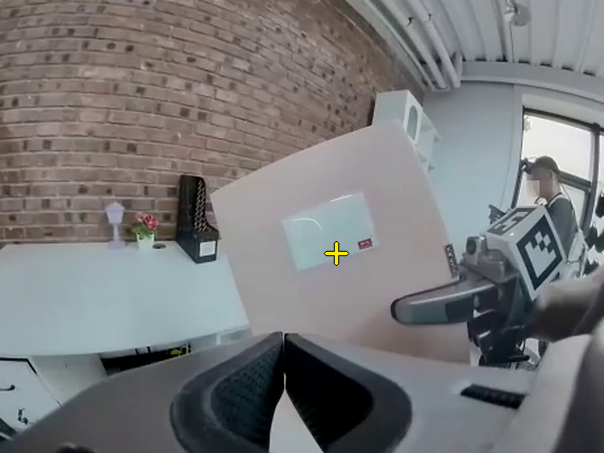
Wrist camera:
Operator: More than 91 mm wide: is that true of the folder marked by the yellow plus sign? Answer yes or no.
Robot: no
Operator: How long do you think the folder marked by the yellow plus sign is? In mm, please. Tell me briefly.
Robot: About 86 mm.
